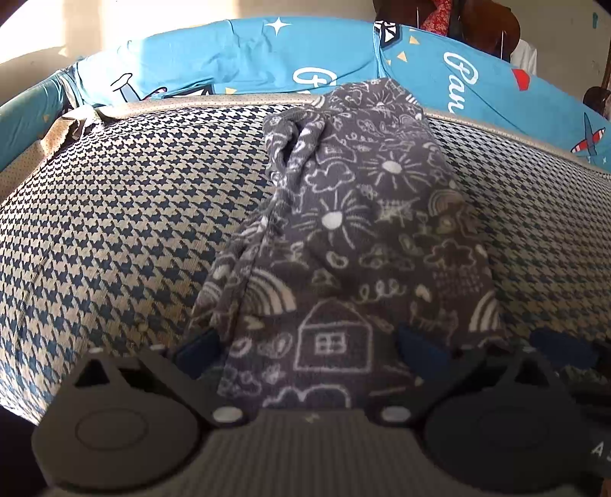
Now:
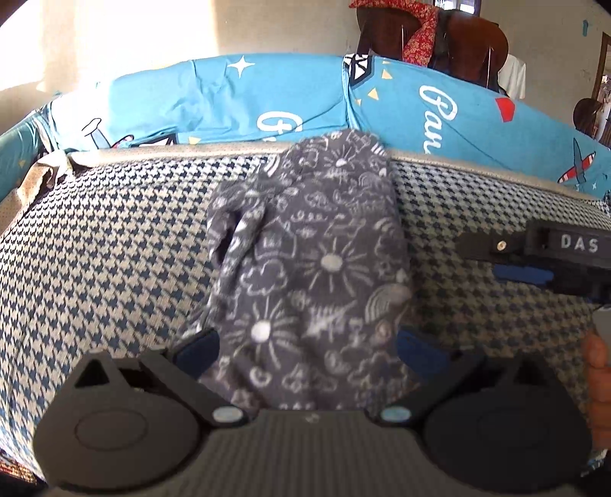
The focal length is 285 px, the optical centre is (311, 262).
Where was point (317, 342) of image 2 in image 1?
[391, 226]
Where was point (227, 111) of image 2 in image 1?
[263, 65]
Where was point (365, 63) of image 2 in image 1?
[394, 29]
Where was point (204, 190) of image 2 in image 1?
[247, 128]
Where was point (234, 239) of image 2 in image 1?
[299, 142]
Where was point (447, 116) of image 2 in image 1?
[469, 80]
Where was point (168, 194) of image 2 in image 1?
[209, 131]
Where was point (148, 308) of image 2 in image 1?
[197, 218]
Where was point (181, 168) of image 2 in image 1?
[219, 112]
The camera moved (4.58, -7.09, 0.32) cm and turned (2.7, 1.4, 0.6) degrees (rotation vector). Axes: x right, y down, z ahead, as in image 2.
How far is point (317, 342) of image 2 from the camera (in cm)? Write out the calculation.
Same point in image 1: (391, 226)
Lens distortion: small
Corrected for the turn = (391, 226) rotated by (-2.7, -1.4, -0.6) degrees = (383, 239)
Shift in y = 239 - 342 = -103 px
Pixels from centre = 239 - 262 = -23 px
Depth = (focal length * move down - pixels from centre * move ahead) / shift = (285 * (-7.09) - (-23) * 0.32) / (-103) = (-2020.65 - (-7.36)) / (-103) = -2013.29 / (-103) = 19.5 cm
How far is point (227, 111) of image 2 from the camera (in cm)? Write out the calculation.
Same point in image 1: (263, 65)
Lens distortion: too large to triangulate
Depth by eye: about 42.5 cm
